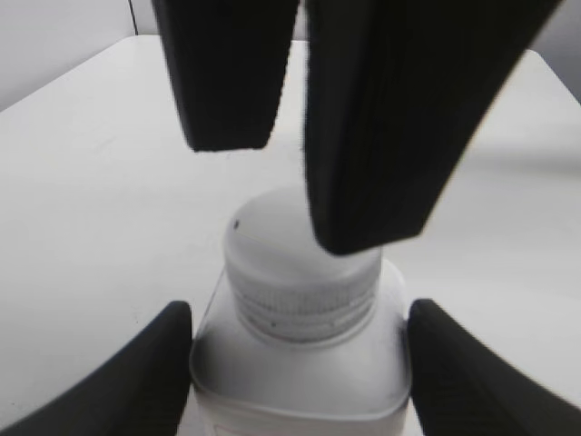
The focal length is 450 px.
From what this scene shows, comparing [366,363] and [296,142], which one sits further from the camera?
[296,142]

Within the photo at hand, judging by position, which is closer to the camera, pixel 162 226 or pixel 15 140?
pixel 162 226

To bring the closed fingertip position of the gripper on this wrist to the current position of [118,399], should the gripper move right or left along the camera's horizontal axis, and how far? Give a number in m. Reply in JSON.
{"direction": "left", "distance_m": 0.032}

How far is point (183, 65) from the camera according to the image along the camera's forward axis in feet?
0.326

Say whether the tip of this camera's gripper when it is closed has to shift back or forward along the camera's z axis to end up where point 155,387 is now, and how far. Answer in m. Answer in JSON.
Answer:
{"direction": "back", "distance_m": 0.029}

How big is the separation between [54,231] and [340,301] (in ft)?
0.843

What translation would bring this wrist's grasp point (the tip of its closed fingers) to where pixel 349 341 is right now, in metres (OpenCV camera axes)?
(0.011, -0.004, -0.019)

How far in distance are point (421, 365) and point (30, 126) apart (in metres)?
0.429

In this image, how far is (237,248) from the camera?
0.097 m

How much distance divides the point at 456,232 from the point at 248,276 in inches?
8.83

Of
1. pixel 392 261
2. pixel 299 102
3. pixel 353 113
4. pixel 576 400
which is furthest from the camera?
pixel 299 102

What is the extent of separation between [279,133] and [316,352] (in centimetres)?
32.3

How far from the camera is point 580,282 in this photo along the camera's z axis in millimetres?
249

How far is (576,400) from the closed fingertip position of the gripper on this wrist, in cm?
14.9

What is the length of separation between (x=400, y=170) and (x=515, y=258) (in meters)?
0.238

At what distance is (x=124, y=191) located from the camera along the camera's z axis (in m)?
0.330

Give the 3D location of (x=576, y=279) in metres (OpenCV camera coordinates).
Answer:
(0.159, 0.042, 0.251)

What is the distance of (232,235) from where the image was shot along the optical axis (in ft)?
0.329

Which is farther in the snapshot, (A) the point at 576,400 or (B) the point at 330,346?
(A) the point at 576,400

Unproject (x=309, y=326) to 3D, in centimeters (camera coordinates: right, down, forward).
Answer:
(0.4, 2.6, 9.5)

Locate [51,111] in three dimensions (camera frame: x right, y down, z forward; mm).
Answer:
(-238, -91, 448)

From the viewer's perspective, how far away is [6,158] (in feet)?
1.219

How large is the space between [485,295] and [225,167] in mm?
209

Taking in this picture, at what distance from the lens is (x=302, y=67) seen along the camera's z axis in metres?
0.549

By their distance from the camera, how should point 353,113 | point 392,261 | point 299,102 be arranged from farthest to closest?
1. point 299,102
2. point 392,261
3. point 353,113

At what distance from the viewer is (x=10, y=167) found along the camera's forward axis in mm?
359

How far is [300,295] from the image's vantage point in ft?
0.297
